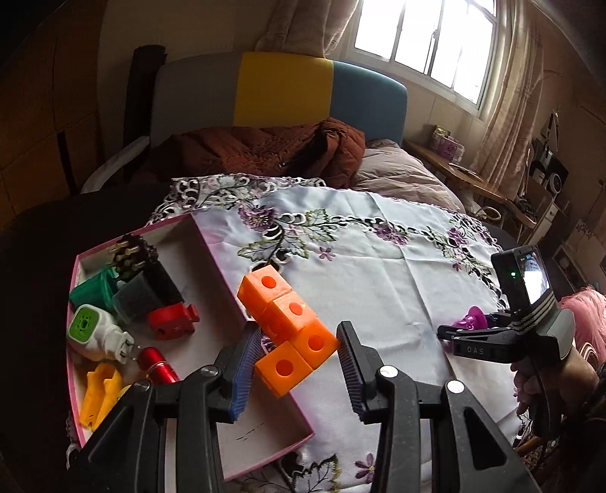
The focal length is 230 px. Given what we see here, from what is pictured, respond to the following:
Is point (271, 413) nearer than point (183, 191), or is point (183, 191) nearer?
point (271, 413)

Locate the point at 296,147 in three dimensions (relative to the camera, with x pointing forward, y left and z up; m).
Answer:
(0.640, 0.005, 0.353)

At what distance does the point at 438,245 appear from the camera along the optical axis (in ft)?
1.30

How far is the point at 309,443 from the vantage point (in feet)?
0.49

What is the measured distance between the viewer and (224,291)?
233 millimetres

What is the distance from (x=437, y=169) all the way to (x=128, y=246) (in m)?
1.17

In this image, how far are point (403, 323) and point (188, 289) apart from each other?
0.828 ft

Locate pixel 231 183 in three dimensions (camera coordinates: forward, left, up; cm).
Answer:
(39.2, 12.0, 14.7)

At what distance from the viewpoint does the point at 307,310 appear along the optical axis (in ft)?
0.38

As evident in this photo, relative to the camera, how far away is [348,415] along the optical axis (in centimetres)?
17.0

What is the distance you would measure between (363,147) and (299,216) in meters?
0.50

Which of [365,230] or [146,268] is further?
[365,230]

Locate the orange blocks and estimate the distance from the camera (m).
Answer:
[290, 330], 0.106 m

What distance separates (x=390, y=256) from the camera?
343mm

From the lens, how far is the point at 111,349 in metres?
0.14

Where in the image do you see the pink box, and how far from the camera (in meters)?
[200,269], 0.260 meters

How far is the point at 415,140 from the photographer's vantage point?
45.62 inches

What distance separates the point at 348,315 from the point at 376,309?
1.57 inches

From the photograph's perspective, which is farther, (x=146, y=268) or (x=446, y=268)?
(x=446, y=268)
